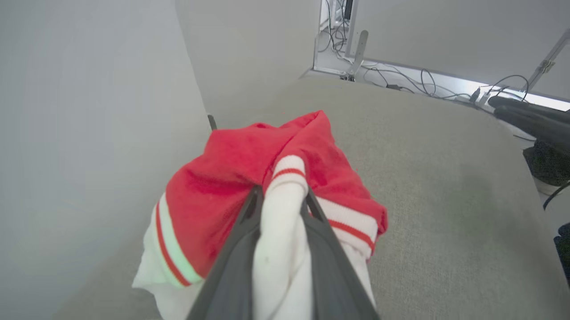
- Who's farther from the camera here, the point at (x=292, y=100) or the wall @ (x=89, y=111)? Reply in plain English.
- Of the point at (x=292, y=100) and the wall @ (x=89, y=111), the camera is farther from the point at (x=292, y=100).
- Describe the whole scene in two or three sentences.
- A dark gripper is holding a bunched-up piece of red and white fabric with striped bands. Behind it is a grey floor or surface beside plain pale panels. Loose dark cables run along the far edge, and some dark objects are at the right.
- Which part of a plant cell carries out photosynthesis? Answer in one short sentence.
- The chloroplast carries out photosynthesis.
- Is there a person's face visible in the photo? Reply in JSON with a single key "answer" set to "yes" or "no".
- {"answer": "no"}
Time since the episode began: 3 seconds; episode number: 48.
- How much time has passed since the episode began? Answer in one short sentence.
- 3 seconds have passed since the episode began.
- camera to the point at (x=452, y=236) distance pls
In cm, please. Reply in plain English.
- Seen from the camera, the point at (x=452, y=236) lies at a depth of 27.0 centimeters.
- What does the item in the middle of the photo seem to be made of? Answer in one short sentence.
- It seems to be made of soft fabric.
